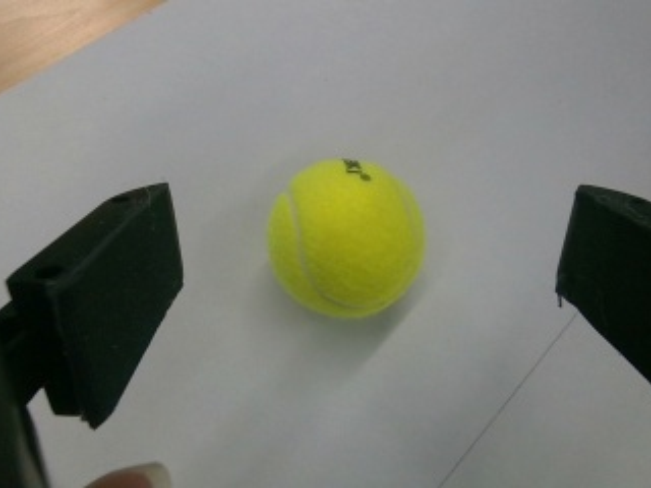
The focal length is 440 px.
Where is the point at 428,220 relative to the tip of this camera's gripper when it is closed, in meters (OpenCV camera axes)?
(0.045, -0.008, 0.123)

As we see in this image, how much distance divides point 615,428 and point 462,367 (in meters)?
0.075

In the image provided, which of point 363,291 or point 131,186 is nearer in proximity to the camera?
point 363,291

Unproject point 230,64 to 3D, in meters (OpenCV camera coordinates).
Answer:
(-0.056, -0.106, 0.263)

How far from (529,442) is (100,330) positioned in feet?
0.624

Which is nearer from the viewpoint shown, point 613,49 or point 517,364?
point 517,364

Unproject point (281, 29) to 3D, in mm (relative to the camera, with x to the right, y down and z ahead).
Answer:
(-27, -134, 275)

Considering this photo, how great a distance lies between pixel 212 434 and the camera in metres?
0.186

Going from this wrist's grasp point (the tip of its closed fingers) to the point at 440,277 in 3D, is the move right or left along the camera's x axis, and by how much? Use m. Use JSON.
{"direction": "right", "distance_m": 0.049}

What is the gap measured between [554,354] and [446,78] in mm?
170

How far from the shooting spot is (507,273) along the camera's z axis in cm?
22.2

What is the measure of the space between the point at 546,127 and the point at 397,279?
6.40 inches

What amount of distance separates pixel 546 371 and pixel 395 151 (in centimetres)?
13.6

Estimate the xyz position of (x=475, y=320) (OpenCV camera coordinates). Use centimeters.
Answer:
(7.3, 3.7, 21.1)

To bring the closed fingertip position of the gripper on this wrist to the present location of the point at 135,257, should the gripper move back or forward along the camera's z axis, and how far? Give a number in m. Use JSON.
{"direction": "back", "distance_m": 0.027}

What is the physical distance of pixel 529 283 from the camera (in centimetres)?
22.1

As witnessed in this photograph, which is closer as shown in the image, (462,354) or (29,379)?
(29,379)

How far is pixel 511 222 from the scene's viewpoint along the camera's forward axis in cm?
23.3

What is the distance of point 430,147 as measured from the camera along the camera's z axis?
24.8cm

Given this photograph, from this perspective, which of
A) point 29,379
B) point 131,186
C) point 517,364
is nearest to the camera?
point 29,379

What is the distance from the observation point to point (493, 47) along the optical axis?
11.05 inches

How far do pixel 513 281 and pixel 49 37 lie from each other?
0.326 meters

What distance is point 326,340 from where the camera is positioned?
20.4cm

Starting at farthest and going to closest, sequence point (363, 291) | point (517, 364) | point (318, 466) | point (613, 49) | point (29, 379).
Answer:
point (613, 49) > point (517, 364) > point (318, 466) > point (363, 291) > point (29, 379)

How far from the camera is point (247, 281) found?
21.3 cm

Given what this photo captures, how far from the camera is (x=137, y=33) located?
26.9 cm

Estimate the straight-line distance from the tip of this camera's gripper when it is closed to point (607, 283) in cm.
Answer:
5.3
